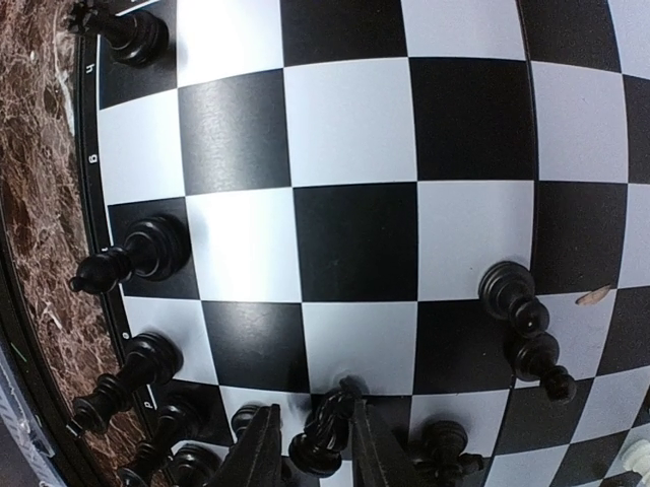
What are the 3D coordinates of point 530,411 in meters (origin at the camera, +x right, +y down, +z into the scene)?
(0.071, 0.055, 0.091)

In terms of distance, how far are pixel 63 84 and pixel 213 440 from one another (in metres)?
0.16

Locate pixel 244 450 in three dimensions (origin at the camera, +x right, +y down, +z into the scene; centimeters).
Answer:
(-1.6, 4.7, 6.8)

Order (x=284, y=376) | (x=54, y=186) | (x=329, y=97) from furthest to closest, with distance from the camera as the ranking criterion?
(x=54, y=186) > (x=284, y=376) > (x=329, y=97)

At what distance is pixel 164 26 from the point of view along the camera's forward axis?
0.08 meters

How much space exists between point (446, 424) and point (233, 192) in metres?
0.10

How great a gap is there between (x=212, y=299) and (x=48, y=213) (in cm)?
10.0

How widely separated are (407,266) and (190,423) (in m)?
0.09

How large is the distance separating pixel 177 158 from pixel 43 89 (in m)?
0.10

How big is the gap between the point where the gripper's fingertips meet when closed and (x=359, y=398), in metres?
0.01

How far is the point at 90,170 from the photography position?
98 mm

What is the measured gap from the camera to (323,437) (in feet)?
0.29

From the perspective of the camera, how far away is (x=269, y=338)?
0.10 metres

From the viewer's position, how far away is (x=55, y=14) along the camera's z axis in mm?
103

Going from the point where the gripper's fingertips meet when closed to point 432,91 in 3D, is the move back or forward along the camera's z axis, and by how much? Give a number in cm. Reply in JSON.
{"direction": "back", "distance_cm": 1.7}

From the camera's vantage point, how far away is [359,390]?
0.318ft

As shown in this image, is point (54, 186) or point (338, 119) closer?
point (338, 119)

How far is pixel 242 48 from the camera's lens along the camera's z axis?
0.267ft

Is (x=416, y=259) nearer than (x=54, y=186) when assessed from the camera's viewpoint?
Yes

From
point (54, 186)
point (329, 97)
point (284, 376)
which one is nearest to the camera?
point (329, 97)

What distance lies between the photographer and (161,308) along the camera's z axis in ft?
0.34

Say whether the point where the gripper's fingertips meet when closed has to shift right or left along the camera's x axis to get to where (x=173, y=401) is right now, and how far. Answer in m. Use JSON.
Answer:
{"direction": "left", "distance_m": 0.052}

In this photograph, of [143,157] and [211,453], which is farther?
[211,453]

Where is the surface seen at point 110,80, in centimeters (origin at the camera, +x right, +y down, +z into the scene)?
(-6.5, -5.2, 8.9)

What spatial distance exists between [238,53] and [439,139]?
2.24 inches

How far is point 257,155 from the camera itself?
87mm

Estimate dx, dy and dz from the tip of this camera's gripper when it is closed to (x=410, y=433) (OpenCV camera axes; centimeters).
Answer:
(3.1, 1.0, 0.6)
